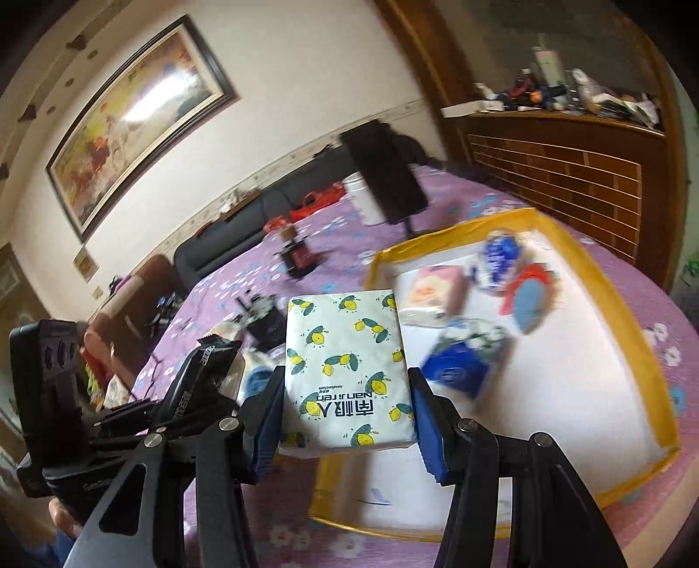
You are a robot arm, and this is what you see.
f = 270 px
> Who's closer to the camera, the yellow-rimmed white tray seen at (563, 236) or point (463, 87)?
The yellow-rimmed white tray seen at (563, 236).
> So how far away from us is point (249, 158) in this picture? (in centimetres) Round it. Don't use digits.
One hundred fifty-seven centimetres.
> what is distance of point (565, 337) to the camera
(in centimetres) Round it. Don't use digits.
Seventeen centimetres.
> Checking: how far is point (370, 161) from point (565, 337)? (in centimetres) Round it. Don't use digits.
Thirty-three centimetres.
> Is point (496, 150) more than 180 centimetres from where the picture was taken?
No.
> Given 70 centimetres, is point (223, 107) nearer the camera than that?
No.
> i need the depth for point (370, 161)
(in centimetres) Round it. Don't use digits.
Thirty-five centimetres.
